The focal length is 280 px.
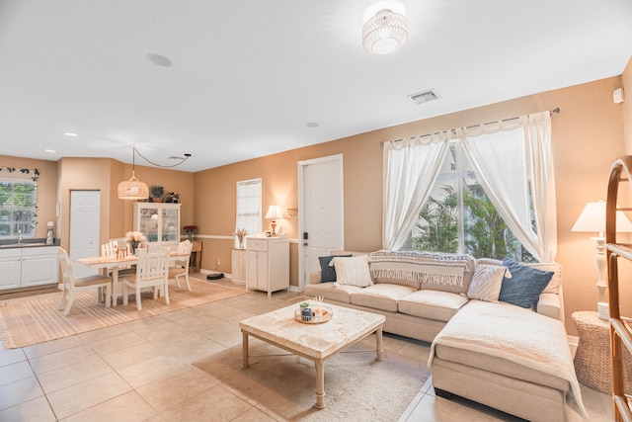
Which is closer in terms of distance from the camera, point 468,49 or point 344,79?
point 468,49

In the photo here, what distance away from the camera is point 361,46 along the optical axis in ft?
7.55

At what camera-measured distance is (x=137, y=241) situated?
485 centimetres

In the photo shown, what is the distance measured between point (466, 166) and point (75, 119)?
5.23 m

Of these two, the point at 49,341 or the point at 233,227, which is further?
the point at 233,227

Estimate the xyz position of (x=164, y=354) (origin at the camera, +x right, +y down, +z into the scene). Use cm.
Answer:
(-153, 145, 288)

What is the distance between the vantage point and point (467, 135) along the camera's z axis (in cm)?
358

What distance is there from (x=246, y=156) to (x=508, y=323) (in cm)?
532

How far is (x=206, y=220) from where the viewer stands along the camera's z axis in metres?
7.47

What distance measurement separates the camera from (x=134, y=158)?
20.1 ft

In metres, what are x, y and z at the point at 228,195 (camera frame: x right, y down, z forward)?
(-2.12, -0.38, 6.89)

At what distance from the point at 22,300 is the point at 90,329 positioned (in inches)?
98.6

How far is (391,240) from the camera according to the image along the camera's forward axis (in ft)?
13.4

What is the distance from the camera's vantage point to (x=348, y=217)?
4.69 meters

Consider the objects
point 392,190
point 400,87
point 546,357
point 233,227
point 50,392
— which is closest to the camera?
point 546,357

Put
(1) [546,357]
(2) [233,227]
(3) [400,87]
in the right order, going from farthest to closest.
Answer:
(2) [233,227] > (3) [400,87] > (1) [546,357]

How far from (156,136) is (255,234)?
2661 mm

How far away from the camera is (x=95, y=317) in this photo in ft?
13.0

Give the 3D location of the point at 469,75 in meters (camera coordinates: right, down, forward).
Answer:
(1.51, -1.33, 2.80)

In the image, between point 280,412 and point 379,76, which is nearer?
point 280,412

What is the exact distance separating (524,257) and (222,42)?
3789 mm

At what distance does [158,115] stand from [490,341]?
4.30 metres

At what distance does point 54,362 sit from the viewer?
272 cm
